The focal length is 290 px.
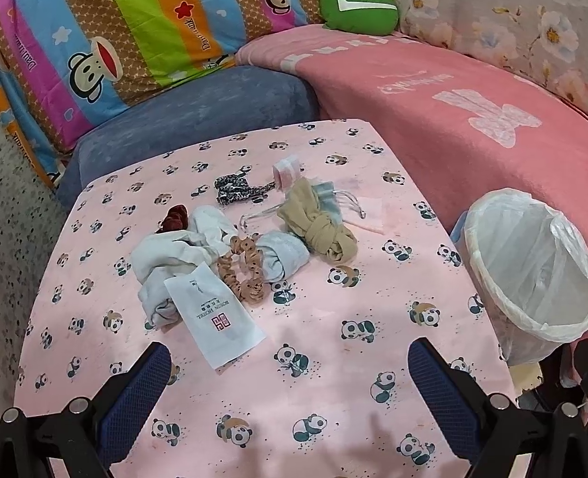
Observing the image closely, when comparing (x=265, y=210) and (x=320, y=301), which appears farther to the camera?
(x=265, y=210)

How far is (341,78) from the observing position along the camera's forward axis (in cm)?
65.0

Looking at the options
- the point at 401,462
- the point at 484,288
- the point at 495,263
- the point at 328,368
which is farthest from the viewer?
the point at 495,263

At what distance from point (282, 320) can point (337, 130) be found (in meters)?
0.39

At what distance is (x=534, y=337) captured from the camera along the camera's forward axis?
0.24m

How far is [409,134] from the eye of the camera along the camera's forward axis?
545 millimetres

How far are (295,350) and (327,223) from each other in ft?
0.46

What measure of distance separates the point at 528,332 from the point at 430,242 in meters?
0.17

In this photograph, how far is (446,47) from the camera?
898 millimetres

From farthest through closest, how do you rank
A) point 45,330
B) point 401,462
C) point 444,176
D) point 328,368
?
point 444,176, point 45,330, point 328,368, point 401,462

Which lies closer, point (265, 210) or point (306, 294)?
point (306, 294)

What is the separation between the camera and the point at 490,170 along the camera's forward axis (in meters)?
0.42

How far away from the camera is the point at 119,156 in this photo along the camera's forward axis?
0.60 m

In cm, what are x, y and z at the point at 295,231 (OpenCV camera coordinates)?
(0.2, -0.9, 33.1)

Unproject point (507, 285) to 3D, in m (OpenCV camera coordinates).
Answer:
(0.423, 0.084, 0.457)

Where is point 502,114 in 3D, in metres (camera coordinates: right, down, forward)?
(0.465, -0.288, 0.483)

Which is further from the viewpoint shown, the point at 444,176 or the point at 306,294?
the point at 444,176

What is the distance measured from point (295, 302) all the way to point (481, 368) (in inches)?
8.44

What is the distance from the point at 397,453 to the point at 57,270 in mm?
564

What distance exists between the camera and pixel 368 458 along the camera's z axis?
195 mm

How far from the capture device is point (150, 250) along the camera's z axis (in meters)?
0.30

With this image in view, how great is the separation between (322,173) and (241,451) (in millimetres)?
388

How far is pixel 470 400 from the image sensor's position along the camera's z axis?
0.216 feet
